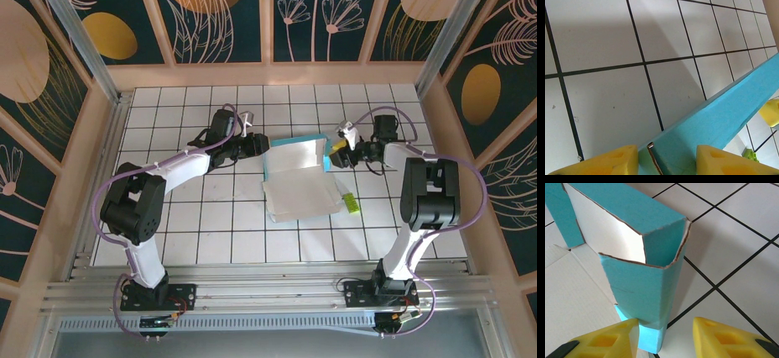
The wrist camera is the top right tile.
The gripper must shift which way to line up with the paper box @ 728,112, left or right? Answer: right
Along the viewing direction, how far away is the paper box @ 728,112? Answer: 12.6 centimetres
